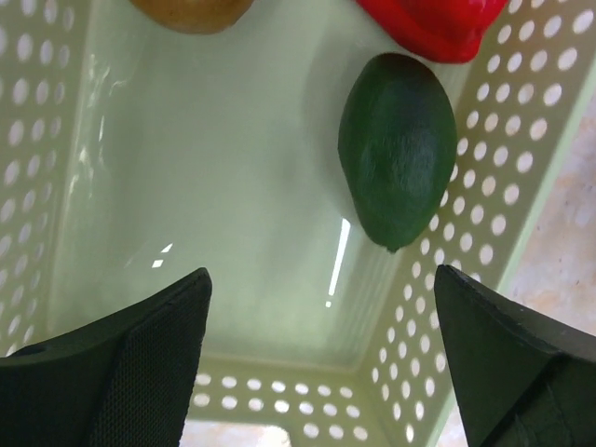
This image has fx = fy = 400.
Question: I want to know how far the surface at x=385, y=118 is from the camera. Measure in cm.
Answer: Close to 17 cm.

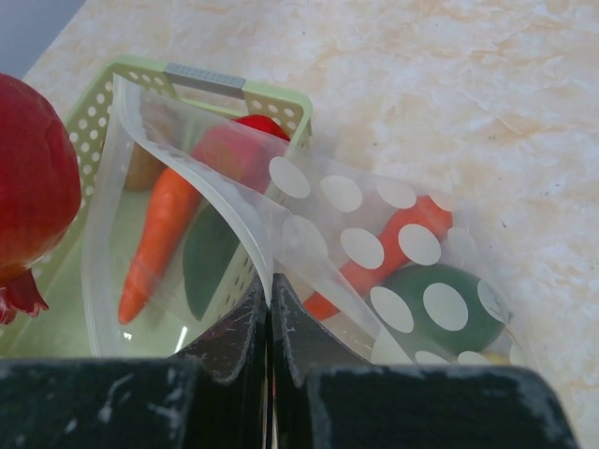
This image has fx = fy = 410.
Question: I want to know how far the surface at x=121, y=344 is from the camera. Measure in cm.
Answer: Close to 34 cm.

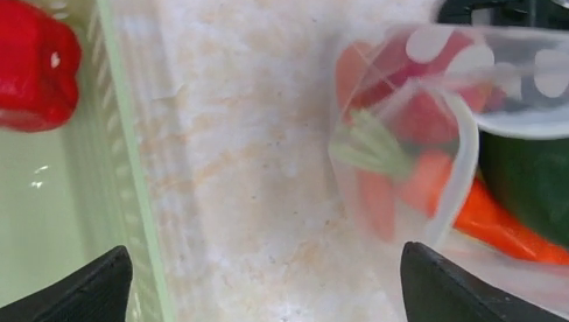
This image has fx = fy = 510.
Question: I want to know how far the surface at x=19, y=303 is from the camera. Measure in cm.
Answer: Close to 9 cm.

